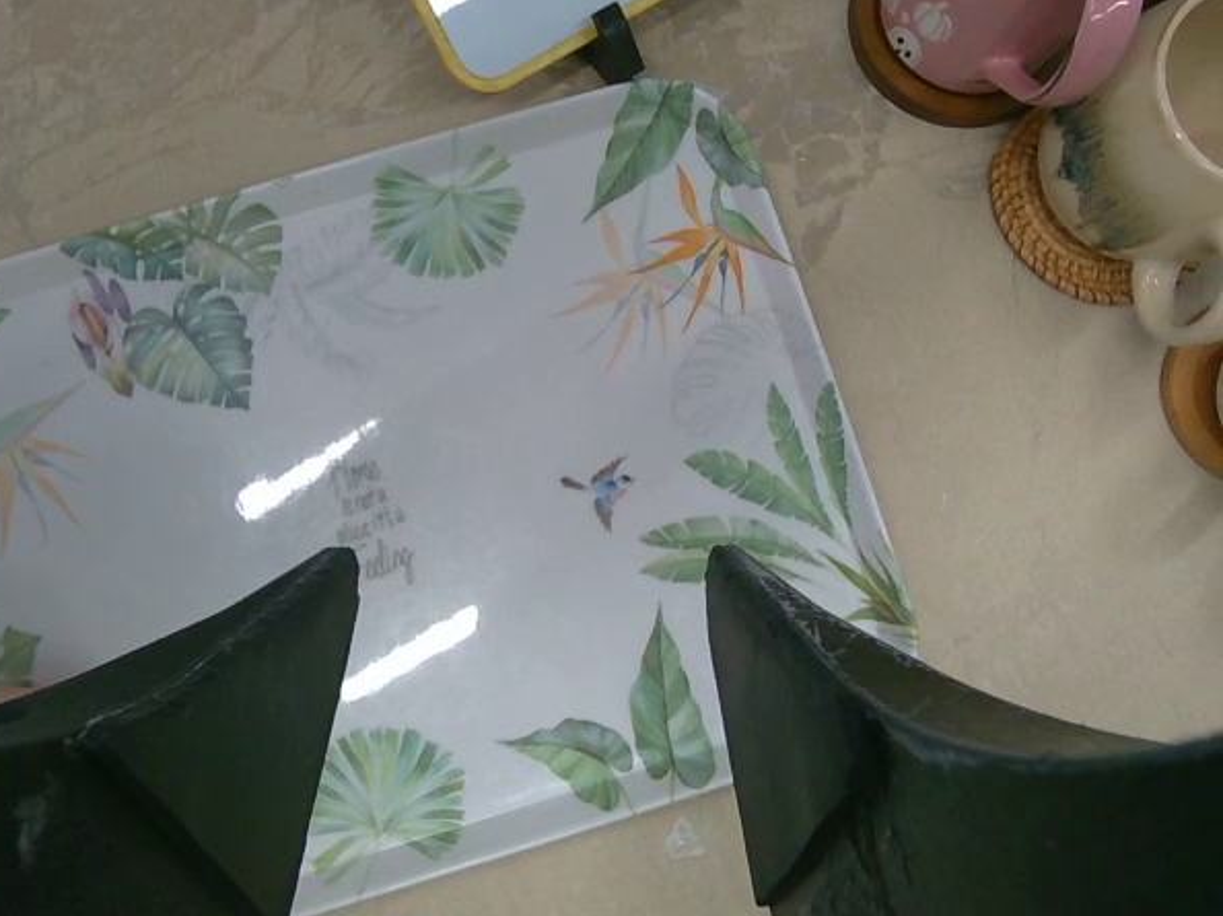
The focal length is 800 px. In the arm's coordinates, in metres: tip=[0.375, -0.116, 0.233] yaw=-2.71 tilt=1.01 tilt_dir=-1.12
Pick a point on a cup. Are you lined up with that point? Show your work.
Cup: pixel (1133, 155)
Where the gripper would land if lowered straight down: (565, 573)
Gap right in the picture ≈ 0.216 m
Gap up in the picture ≈ 0.153 m
Picture right, in the arm's axes = (cos(yaw), sin(yaw)) = (cos(-2.71), sin(-2.71)) = (-0.908, -0.418)
Picture up, in the arm's axes = (-sin(yaw), cos(yaw)) = (0.418, -0.908)
Move = gap right × picture right + gap up × picture up = 0.216 × (-0.908, -0.418) + 0.153 × (0.418, -0.908) = (-0.132, -0.229) m
Goal = tip + move = (0.375, -0.116) + (-0.132, -0.229) = (0.243, -0.345) m
Length of the move = √((-0.132)² + (-0.229)²) = 0.264 m
Lined up (within 0.02 m)? 0.264 ≥ 0.02, so no
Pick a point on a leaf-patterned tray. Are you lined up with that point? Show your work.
Leaf-patterned tray: pixel (507, 357)
Where the gripper would land if lowered straight down: (565, 573)
Gap right in the picture ≈ -0.026 m
Gap up in the picture ≈ 0.097 m
Picture right, in the arm's axes = (cos(yaw), sin(yaw)) = (cos(-2.71), sin(-2.71)) = (-0.908, -0.418)
Picture up, in the arm's axes = (-sin(yaw), cos(yaw)) = (0.418, -0.908)
Move = gap right × picture right + gap up × picture up = -0.026 × (-0.908, -0.418) + 0.097 × (0.418, -0.908) = (0.064, -0.077) m
Goal = tip + move = (0.375, -0.116) + (0.064, -0.077) = (0.439, -0.193) m
Length of the move = √(0.064² + (-0.077)²) = 0.100 m
Lined up (within 0.02 m)? 0.100 ≥ 0.02, so no
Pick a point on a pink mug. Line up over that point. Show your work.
Pink mug: pixel (979, 3)
Where the gripper would land if lowered straight down: (565, 573)
Gap right in the picture ≈ 0.169 m
Gap up in the picture ≈ 0.225 m
Picture right, in the arm's axes = (cos(yaw), sin(yaw)) = (cos(-2.71), sin(-2.71)) = (-0.908, -0.418)
Picture up, in the arm's axes = (-sin(yaw), cos(yaw)) = (0.418, -0.908)
Move = gap right × picture right + gap up × picture up = 0.169 × (-0.908, -0.418) + 0.225 × (0.418, -0.908) = (-0.059, -0.275) m
Goal = tip + move = (0.375, -0.116) + (-0.059, -0.275) = (0.316, -0.391) m
Length of the move = √((-0.059)² + (-0.275)²) = 0.281 m
Already lined up (within 0.02 m)? 0.281 ≥ 0.02, so no
